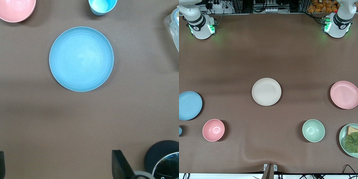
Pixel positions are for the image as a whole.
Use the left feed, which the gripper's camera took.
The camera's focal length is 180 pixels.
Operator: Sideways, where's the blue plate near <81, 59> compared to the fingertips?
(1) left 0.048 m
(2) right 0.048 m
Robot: (2)
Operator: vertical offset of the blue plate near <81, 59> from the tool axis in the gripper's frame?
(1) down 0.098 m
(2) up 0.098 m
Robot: (2)
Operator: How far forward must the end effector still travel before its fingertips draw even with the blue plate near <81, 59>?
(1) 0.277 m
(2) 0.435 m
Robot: (2)
